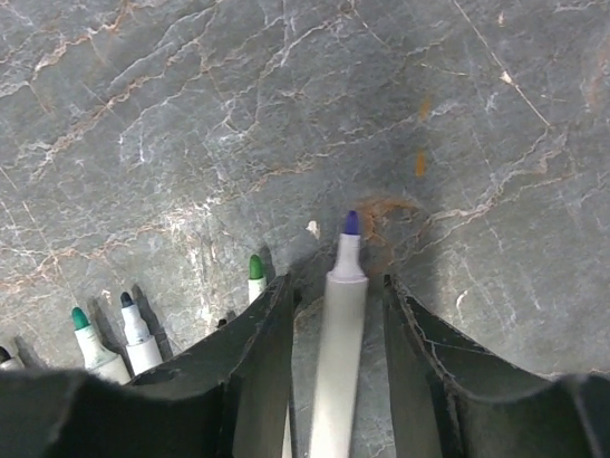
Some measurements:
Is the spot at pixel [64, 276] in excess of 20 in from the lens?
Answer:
No.
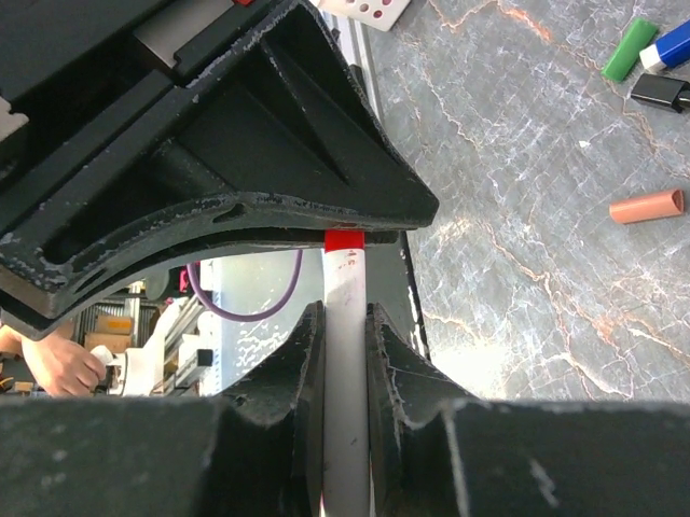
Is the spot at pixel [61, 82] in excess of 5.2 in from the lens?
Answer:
No.
